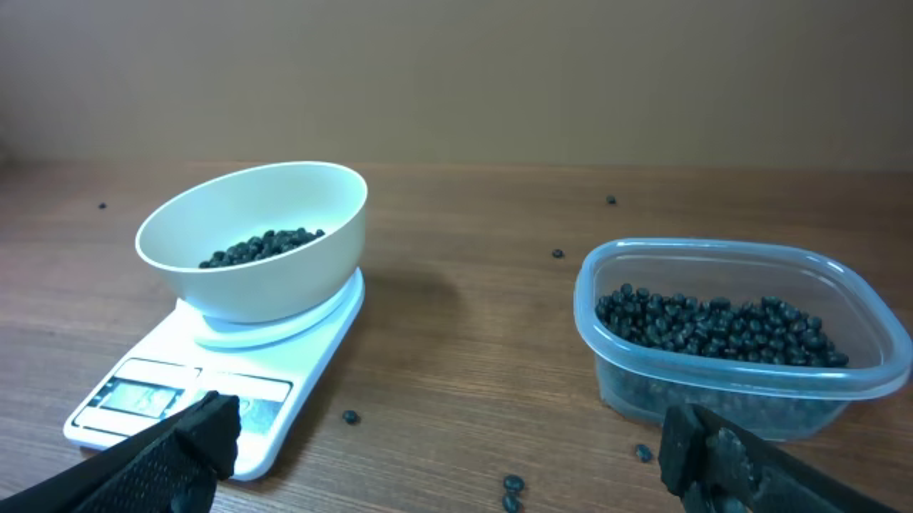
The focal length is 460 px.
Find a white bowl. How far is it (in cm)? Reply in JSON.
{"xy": [277, 197], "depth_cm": 41.9}
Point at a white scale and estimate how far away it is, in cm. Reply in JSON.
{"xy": [258, 362], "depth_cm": 32.3}
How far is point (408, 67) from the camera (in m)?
0.580
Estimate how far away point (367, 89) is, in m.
0.609
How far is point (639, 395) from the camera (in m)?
0.265
